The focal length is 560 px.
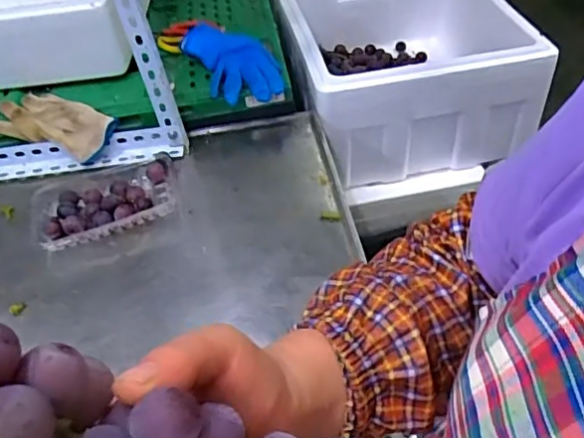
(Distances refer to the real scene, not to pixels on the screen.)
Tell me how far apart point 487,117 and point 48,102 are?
66.5 cm

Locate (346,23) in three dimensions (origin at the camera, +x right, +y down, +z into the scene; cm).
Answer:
(11.0, -39.5, 112.5)

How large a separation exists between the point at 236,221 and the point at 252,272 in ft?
0.282

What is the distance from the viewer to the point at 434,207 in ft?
3.107

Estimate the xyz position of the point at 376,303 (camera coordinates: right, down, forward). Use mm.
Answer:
(48, 48, 316)

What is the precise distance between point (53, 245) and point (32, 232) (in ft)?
0.143

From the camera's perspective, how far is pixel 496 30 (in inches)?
44.17

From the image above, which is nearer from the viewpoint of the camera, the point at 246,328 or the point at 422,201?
the point at 246,328

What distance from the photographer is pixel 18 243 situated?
0.709 metres

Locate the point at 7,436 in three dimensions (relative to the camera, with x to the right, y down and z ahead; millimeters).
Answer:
(-76, 58, 151)

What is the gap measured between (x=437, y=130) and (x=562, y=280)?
70.1cm

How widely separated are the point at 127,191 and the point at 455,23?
2.465 ft

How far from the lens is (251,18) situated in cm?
96.2

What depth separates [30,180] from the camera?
0.797m

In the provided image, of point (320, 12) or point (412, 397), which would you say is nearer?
point (412, 397)

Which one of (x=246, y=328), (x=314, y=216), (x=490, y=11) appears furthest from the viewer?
(x=490, y=11)

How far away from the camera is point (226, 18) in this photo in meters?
0.970

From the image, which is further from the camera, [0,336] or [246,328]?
[246,328]

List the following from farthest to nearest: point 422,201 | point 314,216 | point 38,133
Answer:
point 422,201 > point 38,133 > point 314,216

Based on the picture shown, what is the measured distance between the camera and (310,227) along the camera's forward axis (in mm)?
667

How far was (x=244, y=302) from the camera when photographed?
2.026 feet

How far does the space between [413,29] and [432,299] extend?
3.021 ft

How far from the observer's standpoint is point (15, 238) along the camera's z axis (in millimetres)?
716
